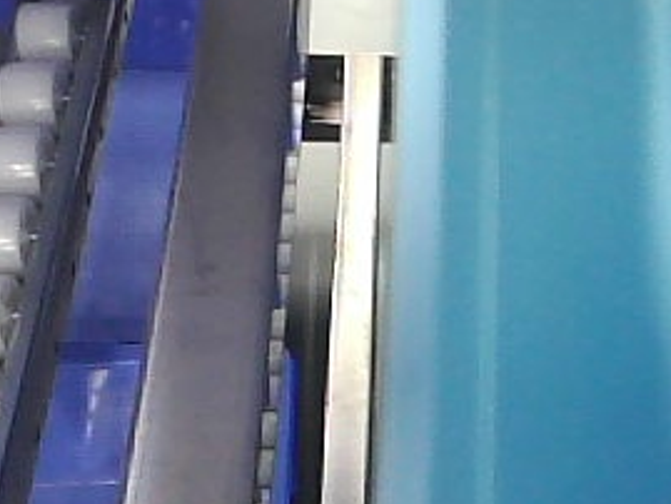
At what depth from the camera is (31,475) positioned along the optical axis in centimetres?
41.6

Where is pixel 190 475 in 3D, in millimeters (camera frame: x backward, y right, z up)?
(-343, -39, -61)

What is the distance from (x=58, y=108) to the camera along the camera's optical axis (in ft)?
1.601

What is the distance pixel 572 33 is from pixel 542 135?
0.020 m

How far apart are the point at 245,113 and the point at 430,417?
1.074 feet

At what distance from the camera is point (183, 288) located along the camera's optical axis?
1.253 feet

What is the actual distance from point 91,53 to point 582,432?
1.146ft

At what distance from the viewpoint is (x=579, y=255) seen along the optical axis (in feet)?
0.697

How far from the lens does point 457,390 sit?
212 mm

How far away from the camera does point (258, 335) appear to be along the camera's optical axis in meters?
0.380

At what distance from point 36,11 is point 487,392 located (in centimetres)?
34.8

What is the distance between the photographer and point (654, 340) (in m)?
0.203

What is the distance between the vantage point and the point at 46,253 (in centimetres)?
45.1

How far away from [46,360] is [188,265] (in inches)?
3.04

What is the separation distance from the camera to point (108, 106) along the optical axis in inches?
20.04

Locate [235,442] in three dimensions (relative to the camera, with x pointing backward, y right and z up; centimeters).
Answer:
(-35.1, -2.8, -5.4)

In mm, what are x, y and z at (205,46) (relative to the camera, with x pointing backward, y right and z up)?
(-458, -46, 74)
